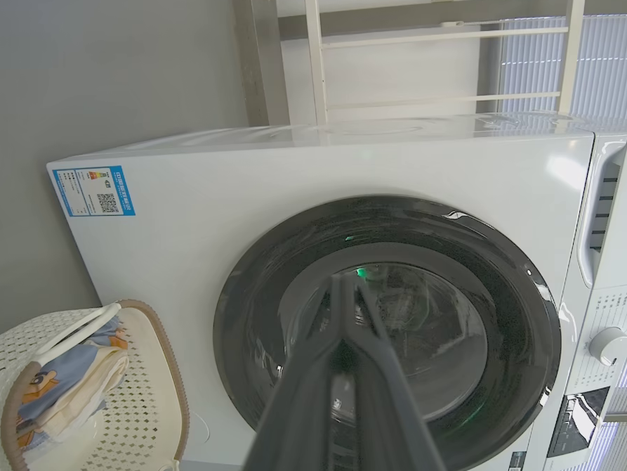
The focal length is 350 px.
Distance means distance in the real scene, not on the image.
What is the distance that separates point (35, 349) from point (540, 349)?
1.894 ft

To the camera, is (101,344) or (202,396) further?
(202,396)

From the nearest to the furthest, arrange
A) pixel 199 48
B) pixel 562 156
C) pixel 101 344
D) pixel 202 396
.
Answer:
pixel 562 156
pixel 101 344
pixel 202 396
pixel 199 48

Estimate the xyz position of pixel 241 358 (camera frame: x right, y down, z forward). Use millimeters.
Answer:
(-100, 172, 502)

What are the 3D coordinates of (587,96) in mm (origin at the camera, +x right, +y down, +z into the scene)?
(835, -425, 947)

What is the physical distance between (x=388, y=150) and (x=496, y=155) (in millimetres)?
119

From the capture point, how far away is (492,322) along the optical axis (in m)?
0.443

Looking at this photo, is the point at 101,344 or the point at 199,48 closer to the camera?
the point at 101,344

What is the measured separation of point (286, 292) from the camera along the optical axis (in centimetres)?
46.8

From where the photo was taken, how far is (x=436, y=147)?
36.6cm

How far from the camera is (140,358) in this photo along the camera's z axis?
1.777 feet

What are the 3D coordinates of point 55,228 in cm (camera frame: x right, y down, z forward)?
(-35.5, -1.0, 51.1)

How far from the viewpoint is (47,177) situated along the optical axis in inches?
19.64

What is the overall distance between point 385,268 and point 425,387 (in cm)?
21.7

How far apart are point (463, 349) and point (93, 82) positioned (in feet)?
2.306

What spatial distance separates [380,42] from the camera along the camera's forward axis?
0.958m

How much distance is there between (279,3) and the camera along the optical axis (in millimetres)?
1007

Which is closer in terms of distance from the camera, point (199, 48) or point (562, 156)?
point (562, 156)

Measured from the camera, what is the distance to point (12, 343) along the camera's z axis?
0.401m

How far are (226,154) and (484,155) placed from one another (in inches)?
11.59

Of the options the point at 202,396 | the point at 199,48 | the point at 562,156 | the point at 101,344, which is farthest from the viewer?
the point at 199,48

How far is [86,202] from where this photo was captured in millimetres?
483

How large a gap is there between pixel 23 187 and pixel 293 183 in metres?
0.350
